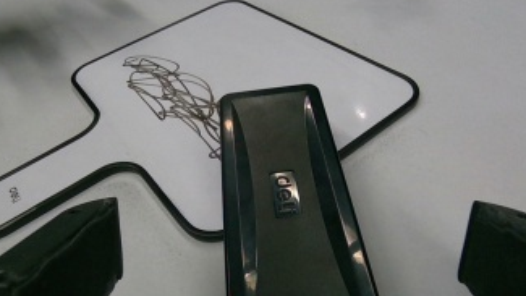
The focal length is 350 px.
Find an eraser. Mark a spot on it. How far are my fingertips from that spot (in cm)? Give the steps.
Where the fingertips would meet: at (281, 203), depth ≈ 11.2 cm
Eraser: at (292, 224), depth ≈ 12.8 cm
Forward = object depth - fingertip depth = 12.8 - 11.2 = 1.6 cm
Right of the fingertips ≈ 0.5 cm
Down from the fingertips ≈ 0.9 cm
Total distance = √(forward² + right² + down²) = √(1.6² + 0.5² + 0.9²) = 1.9 cm
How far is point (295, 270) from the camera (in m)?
0.12
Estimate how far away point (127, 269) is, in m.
0.16
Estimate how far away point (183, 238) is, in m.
0.17
